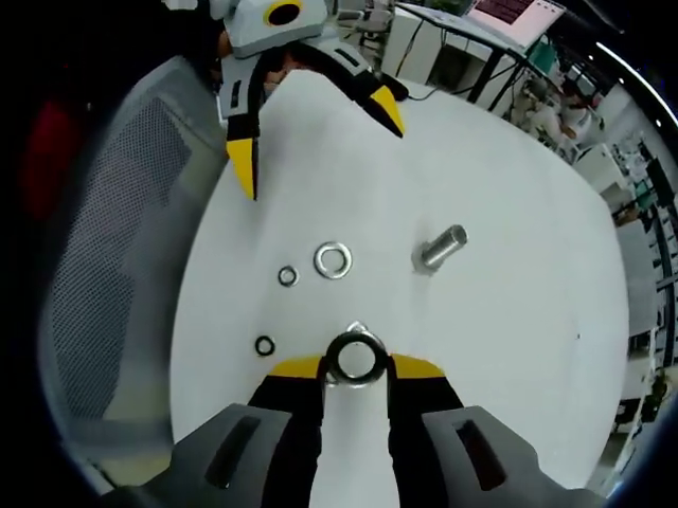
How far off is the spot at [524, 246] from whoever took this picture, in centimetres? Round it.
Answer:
25
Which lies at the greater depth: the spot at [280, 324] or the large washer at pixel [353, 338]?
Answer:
spot at [280, 324]
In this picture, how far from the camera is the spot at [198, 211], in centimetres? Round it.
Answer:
23
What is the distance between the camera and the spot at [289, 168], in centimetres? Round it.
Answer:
24
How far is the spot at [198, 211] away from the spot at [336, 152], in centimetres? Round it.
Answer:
19
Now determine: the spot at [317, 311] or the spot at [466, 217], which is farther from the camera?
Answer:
spot at [466, 217]
